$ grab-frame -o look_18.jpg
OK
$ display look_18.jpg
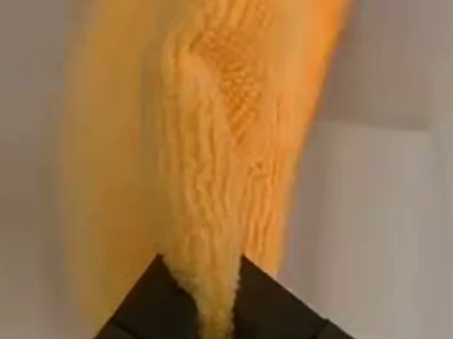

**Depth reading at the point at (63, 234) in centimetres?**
19.8 cm

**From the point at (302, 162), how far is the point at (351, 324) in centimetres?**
6.4 cm

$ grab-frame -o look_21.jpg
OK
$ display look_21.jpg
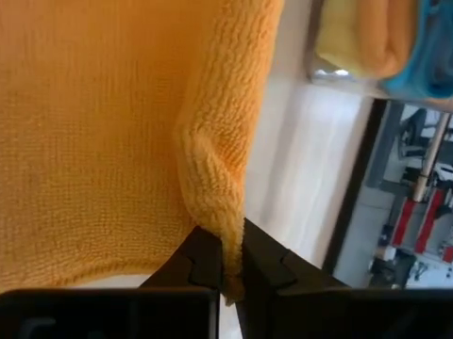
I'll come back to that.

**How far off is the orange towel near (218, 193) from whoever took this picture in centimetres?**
9.2 cm

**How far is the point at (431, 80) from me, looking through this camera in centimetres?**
21.9 cm

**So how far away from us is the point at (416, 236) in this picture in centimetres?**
373.2 cm

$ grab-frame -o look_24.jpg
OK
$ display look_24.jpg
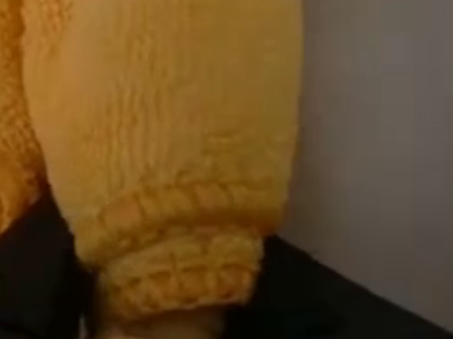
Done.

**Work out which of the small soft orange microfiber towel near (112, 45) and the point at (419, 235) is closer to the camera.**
The small soft orange microfiber towel near (112, 45)

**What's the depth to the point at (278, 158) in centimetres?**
8.4 cm

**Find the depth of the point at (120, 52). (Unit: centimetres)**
8.0 cm

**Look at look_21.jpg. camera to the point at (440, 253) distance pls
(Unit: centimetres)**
359.7 cm

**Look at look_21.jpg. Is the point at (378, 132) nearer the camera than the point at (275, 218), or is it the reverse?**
The point at (275, 218)

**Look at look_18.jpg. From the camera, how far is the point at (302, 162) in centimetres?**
22.8 cm

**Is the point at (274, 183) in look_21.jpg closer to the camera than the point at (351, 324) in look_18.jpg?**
No

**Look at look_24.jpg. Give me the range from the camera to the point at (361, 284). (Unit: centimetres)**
10.5 cm

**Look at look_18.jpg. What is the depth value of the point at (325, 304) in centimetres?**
23.2 cm

